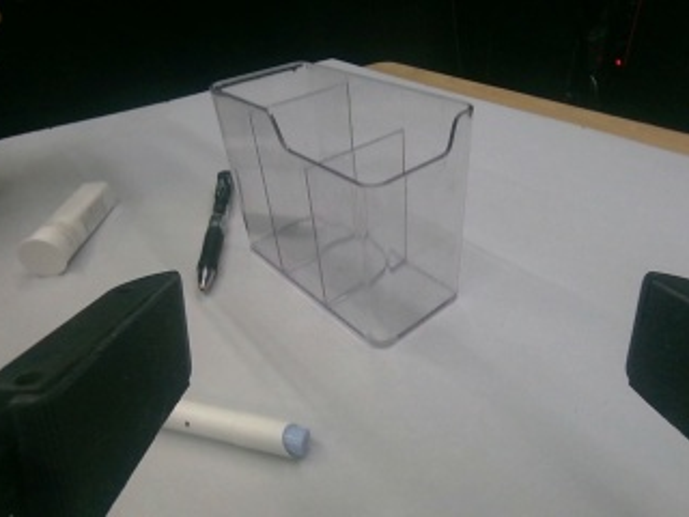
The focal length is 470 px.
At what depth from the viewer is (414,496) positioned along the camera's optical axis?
0.164 meters

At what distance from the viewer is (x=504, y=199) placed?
330 mm

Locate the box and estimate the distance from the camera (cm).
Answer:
(354, 194), 17.9 cm

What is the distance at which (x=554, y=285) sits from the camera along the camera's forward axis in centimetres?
25.1

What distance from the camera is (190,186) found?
38.1 cm

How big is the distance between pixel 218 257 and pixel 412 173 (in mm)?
154

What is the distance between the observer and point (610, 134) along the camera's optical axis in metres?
0.405

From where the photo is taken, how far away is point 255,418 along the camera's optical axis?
183mm

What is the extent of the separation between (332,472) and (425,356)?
6.9 cm

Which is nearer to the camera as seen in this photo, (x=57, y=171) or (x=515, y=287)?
(x=515, y=287)

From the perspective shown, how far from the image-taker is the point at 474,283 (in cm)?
25.7

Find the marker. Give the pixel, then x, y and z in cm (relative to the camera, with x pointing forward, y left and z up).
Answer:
[235,427], at (18.2, 4.2, -6.5)

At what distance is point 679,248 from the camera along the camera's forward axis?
268 millimetres

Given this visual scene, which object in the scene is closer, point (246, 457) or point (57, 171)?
point (246, 457)

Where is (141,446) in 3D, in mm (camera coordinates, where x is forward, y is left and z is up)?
(73, 31, -29)

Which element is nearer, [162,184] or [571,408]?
[571,408]

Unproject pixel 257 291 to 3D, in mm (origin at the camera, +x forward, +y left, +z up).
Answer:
(266, 49, -19)

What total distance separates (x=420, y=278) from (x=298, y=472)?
9.7 centimetres

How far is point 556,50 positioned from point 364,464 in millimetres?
1812
